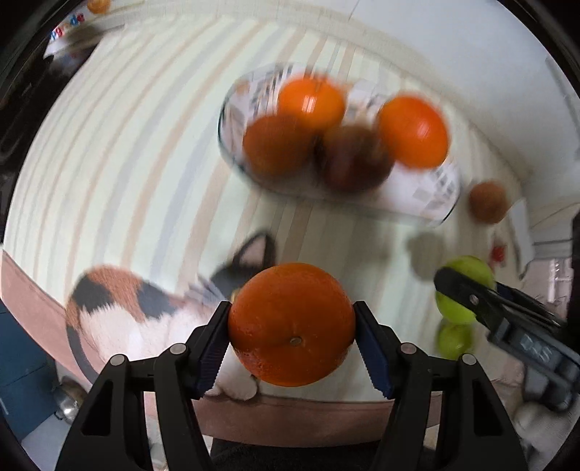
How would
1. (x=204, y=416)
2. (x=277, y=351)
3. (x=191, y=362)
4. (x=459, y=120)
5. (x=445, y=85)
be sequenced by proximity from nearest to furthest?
(x=191, y=362) < (x=277, y=351) < (x=204, y=416) < (x=445, y=85) < (x=459, y=120)

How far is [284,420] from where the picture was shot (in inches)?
7.18

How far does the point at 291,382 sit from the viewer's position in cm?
9.2

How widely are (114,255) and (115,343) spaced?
90 mm

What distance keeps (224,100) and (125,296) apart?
225mm

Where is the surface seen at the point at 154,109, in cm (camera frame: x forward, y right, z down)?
(17.9, -15.2, -15.2)

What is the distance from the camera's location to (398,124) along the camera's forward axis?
0.162 m

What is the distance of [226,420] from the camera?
17.1 cm

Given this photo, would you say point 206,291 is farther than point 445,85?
No

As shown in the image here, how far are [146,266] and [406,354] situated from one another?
0.204 metres

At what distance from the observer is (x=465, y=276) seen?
116mm

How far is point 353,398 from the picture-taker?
0.199 m

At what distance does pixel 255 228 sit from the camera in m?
0.193

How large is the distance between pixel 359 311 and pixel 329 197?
11.4cm

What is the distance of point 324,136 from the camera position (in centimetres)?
15.8

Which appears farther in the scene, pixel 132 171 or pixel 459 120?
pixel 459 120

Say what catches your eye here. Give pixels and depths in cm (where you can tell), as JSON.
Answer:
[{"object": "glass bowl", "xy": [434, 195]}, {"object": "orange", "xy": [292, 324], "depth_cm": 8.6}]

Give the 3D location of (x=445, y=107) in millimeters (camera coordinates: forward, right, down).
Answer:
(269, 278, -250)
